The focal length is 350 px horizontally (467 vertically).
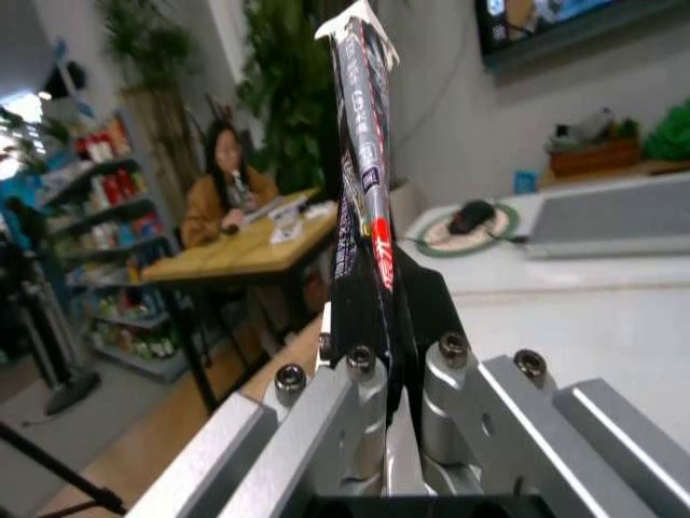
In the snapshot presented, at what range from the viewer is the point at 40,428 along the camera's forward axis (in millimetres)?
2682

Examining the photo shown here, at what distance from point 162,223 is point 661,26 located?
3118mm

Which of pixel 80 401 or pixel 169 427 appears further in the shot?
pixel 80 401

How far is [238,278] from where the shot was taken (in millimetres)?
1325

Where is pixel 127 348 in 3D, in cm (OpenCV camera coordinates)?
(-186.7, 58.1, 298.5)

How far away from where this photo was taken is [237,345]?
2183 millimetres

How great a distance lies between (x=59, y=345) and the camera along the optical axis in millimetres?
3156

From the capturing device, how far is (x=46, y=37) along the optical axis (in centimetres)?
366.1

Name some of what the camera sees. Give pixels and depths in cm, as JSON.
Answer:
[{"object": "wrapper", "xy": [362, 128], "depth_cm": 14.0}]

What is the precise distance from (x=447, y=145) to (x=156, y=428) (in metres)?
2.408

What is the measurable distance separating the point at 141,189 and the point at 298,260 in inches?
75.42

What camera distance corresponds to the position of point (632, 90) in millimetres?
1841

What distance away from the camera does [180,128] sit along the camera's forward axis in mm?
3462

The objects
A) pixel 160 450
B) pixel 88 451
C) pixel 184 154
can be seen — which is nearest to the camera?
pixel 160 450

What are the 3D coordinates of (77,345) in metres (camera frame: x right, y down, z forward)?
(-2.689, 0.662, 3.468)

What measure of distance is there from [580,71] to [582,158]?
41.3 cm

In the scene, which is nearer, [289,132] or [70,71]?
[289,132]

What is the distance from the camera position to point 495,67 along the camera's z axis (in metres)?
2.070
